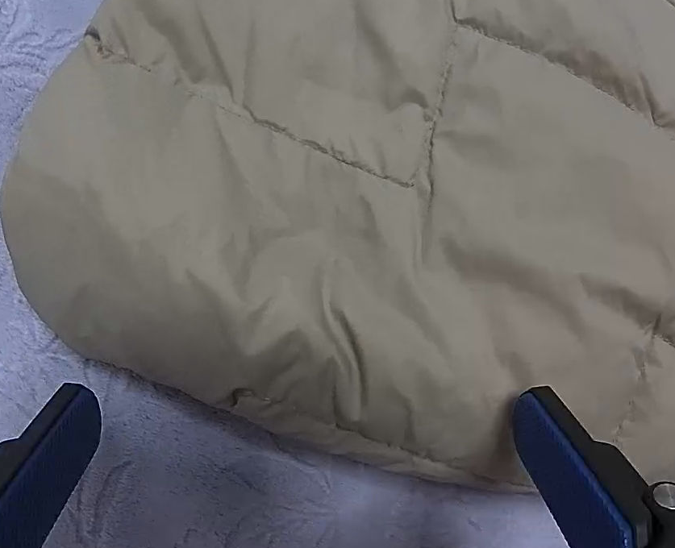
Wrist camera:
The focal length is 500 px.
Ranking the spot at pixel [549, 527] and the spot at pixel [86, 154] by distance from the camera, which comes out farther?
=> The spot at pixel [549, 527] is deeper.
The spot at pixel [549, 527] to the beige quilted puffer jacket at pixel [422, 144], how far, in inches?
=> About 6.7 inches.
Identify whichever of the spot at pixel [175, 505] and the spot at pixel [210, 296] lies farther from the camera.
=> The spot at pixel [175, 505] is the farther one.
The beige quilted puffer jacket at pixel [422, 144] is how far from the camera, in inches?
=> Roughly 5.2 inches.
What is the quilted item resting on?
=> The quilted item is resting on a pale, soft-looking fabric surface.
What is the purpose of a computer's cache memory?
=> Cache memory stores frequently used data so that the processor can access it more quickly.
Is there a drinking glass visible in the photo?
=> No, there is not.
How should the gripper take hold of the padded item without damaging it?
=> It should pinch a fold of the fabric gently near the edge and avoid pulling on the stitching.
